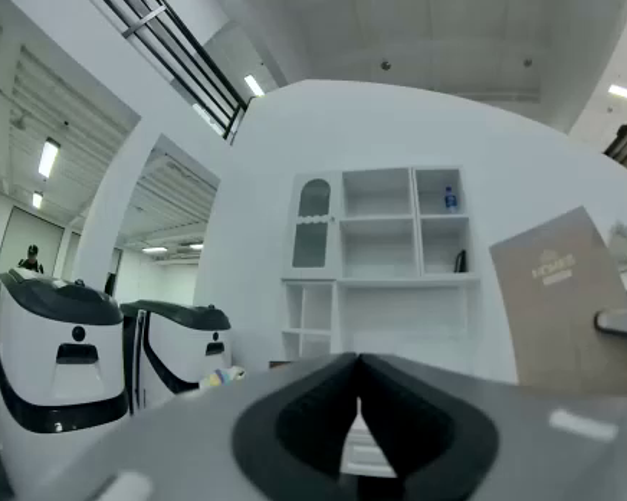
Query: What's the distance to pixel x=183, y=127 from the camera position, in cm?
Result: Roughly 177.1 centimeters.
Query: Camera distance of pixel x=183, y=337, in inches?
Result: Roughly 45.5 inches.
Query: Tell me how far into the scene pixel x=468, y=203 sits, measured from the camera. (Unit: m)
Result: Roughly 0.952 meters.
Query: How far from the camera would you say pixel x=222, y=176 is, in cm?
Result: Roughly 223.0 centimeters.
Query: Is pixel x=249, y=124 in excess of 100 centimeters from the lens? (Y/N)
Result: Y.
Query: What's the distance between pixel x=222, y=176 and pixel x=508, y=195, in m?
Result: Roughly 2.594 meters.
